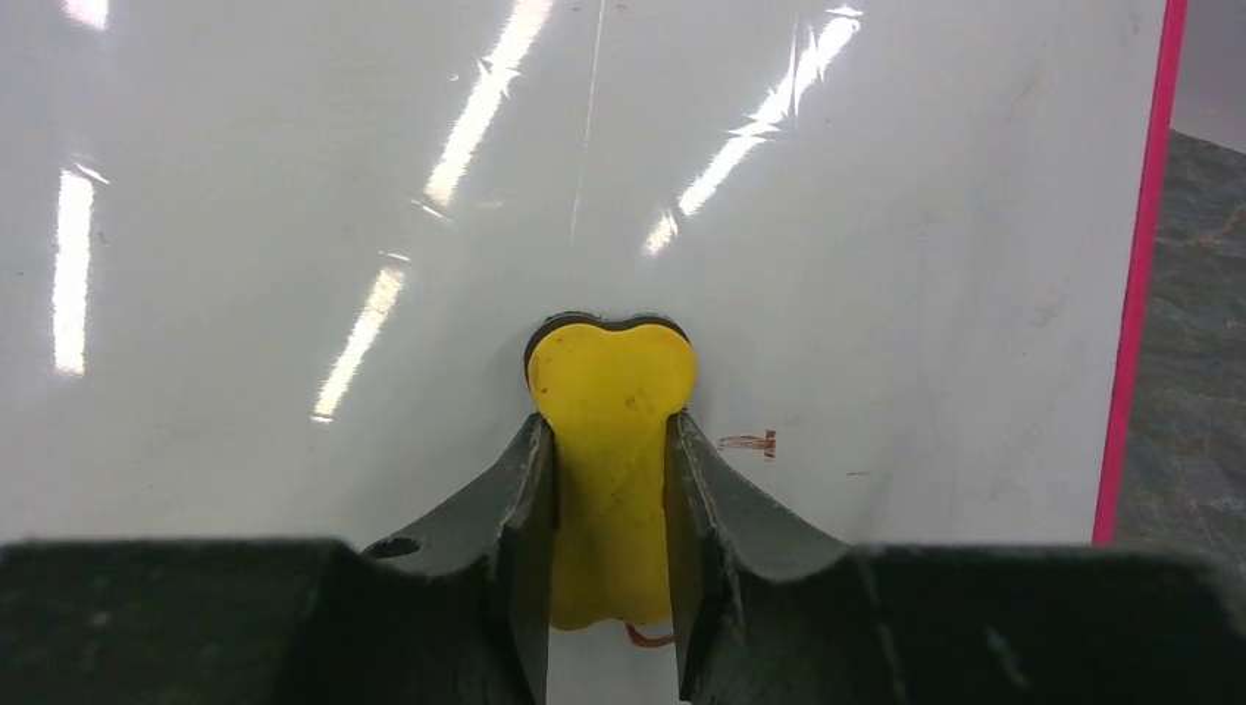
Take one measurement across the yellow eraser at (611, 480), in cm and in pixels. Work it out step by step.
Actual size ≈ 6.3 cm
Opposite edges: (611, 329), (611, 617)
Apparent size = 617 - 329 = 288 px
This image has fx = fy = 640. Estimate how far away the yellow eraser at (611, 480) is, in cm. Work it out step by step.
Depth = focal length · actual size / apparent size = 640 · 6.3 / 288 = 14.0 cm
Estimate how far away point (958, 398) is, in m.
0.17
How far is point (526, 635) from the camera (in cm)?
8.3
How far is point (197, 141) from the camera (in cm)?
13.2
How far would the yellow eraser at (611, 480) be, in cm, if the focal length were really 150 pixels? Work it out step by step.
Depth = focal length · actual size / apparent size = 150 · 6.3 / 288 = 3.3 cm
